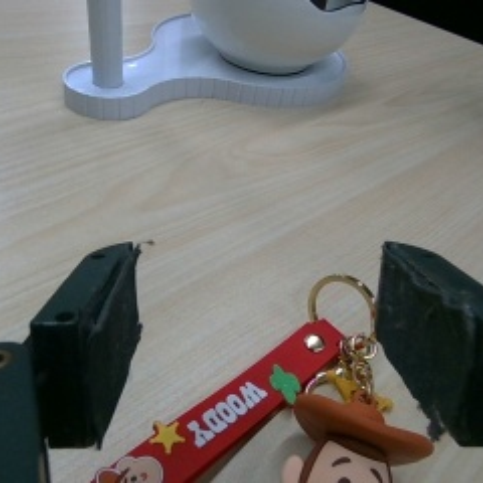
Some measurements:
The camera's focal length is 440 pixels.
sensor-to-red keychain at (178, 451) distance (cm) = 12.6
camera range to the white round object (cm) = 29.0
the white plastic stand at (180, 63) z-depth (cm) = 32.4
